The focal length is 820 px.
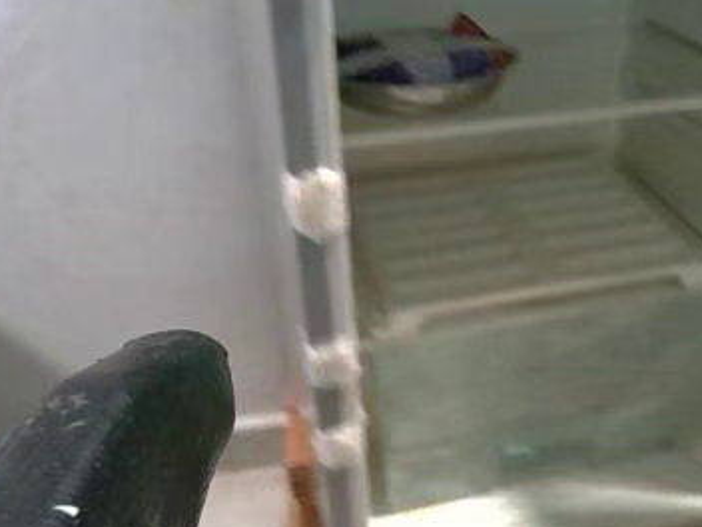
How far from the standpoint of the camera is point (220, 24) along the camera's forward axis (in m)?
0.878

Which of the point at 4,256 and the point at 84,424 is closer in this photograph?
the point at 84,424

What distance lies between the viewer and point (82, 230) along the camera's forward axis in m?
0.972

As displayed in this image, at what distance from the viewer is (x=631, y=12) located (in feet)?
2.766

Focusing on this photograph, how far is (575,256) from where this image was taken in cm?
72.9

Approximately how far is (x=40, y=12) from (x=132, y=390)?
0.873m

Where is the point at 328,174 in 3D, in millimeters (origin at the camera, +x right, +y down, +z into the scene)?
(-13, -53, 498)

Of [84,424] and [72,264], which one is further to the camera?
[72,264]

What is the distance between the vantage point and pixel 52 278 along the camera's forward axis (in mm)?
997

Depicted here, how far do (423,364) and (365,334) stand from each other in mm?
66

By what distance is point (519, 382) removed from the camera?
744mm

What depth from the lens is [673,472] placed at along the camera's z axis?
2.642 ft

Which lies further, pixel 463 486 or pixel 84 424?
pixel 463 486

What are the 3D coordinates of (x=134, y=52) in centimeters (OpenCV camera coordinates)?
(-22.3, -21.7, 88.6)

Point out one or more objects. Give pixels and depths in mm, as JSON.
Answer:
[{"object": "packet", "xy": [417, 66], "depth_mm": 620}]

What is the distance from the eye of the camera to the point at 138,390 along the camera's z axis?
79 millimetres

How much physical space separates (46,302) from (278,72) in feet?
2.146

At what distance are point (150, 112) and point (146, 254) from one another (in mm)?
172
